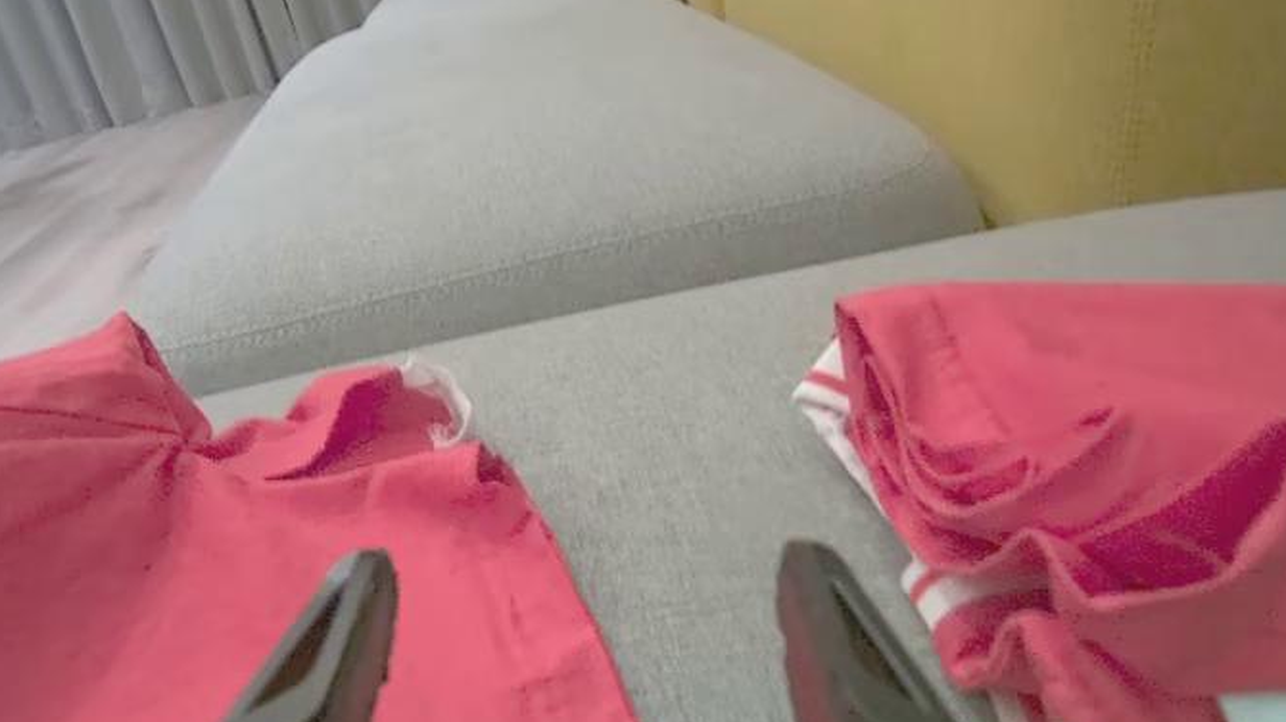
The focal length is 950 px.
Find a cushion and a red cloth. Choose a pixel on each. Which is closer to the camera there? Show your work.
Cushion: at (549, 152), depth ≈ 60.2 cm
Red cloth: at (1267, 488), depth ≈ 12.4 cm
Depths: 12.4 < 60.2
Answer: red cloth
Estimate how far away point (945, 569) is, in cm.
16.6
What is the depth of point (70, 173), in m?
2.824
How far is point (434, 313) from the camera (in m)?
0.538
